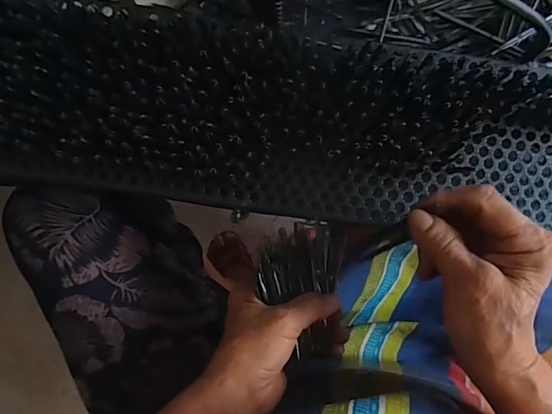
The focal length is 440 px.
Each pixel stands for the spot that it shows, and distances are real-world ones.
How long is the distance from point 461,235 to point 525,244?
0.035 meters

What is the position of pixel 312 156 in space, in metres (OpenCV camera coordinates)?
(0.029, -0.037, 0.341)

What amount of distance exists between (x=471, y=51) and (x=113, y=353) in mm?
419

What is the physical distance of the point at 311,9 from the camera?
0.410 m

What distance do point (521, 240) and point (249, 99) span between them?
19.5 centimetres

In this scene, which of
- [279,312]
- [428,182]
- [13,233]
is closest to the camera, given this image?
[279,312]

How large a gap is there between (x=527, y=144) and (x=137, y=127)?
296mm

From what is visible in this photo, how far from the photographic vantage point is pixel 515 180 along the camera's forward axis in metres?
0.342

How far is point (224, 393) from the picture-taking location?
0.930ft

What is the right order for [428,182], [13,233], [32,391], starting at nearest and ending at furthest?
[428,182] → [13,233] → [32,391]

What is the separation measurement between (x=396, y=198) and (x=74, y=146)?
239 mm

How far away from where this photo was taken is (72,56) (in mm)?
313

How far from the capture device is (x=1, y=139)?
31.7 cm

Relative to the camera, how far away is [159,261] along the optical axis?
0.419 meters

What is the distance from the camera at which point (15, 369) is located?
3.954 ft

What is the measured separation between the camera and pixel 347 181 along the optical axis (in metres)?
0.342

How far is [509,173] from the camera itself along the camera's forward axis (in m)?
0.342

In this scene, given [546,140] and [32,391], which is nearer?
[546,140]

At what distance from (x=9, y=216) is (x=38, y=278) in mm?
65

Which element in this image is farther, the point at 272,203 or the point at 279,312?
the point at 272,203

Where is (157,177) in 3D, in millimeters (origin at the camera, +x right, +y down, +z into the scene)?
(-89, -20, 337)

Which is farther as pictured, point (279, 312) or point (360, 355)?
point (360, 355)

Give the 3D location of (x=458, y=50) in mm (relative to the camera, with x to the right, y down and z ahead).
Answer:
(168, -142, 407)
